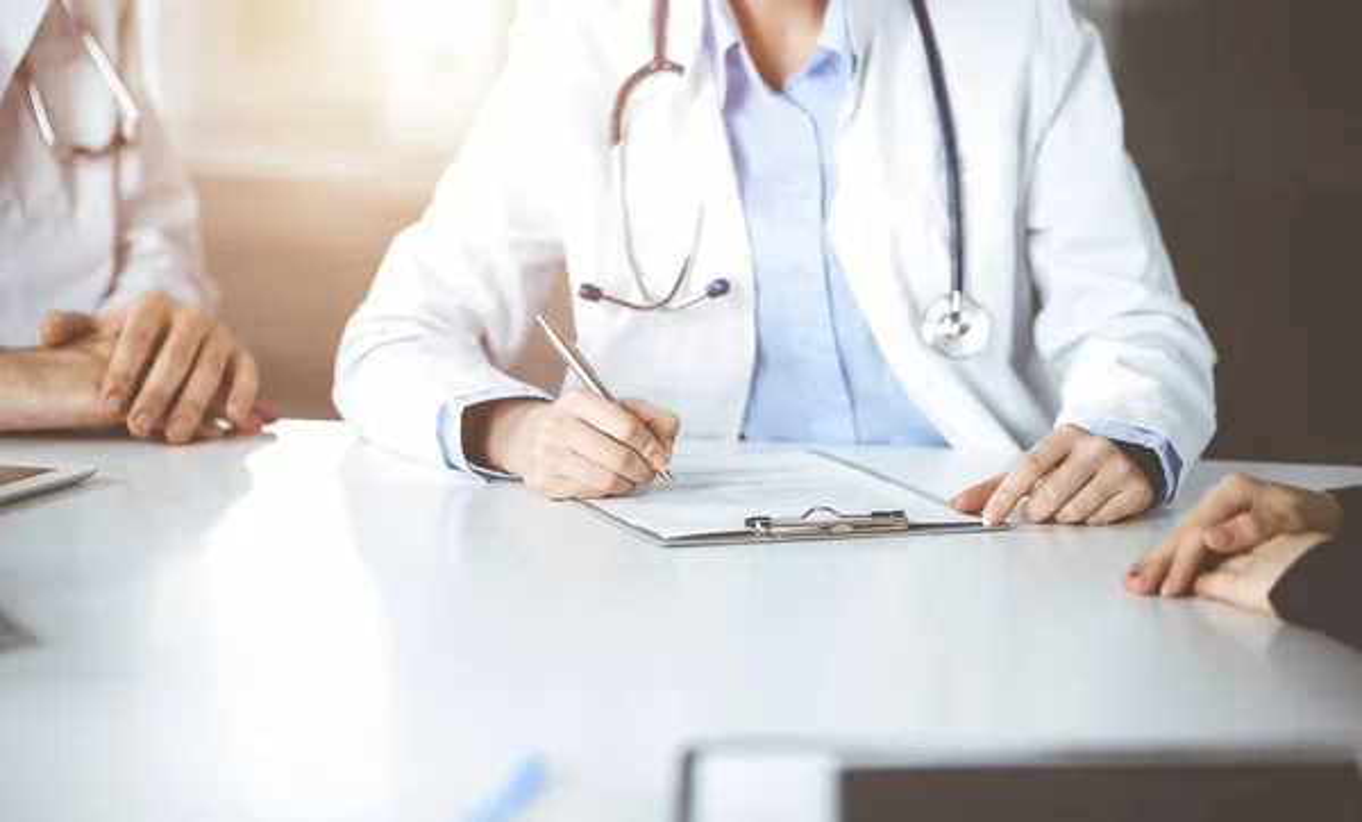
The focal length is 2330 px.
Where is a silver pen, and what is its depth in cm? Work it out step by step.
Pixel: (584, 371)
Opposite edges: (539, 314), (675, 482)
Size in the image = sqrt((675 - 539)^2 + (482 - 314)^2) = 216 px
True size ≈ 14.1 cm
Distance from the camera = focal length * true size / size in the image = 2330 * 14.1 / 216 = 152.1 cm
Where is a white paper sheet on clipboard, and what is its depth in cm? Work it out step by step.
Pixel: (766, 493)
Opposite edges: (584, 502), (979, 521)
Size in the image = sqrt((979 - 584)^2 + (521 - 502)^2) = 395 px
True size ≈ 25.0 cm
Distance from the camera = focal length * true size / size in the image = 2330 * 25.0 / 395 = 147.5 cm
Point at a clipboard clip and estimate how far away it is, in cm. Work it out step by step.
Pixel: (829, 523)
Opposite edges: (747, 527), (909, 521)
Size in the image = sqrt((909 - 747)^2 + (527 - 521)^2) = 162 px
True size ≈ 9.5 cm
Distance from the camera = focal length * true size / size in the image = 2330 * 9.5 / 162 = 136.6 cm
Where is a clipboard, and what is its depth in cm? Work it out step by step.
Pixel: (806, 516)
Opposite edges: (579, 507), (1002, 525)
Size in the image = sqrt((1002 - 579)^2 + (525 - 507)^2) = 423 px
True size ≈ 24.7 cm
Distance from the camera = focal length * true size / size in the image = 2330 * 24.7 / 423 = 136.1 cm
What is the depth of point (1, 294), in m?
2.096
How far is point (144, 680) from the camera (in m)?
1.094
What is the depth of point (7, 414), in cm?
166.2
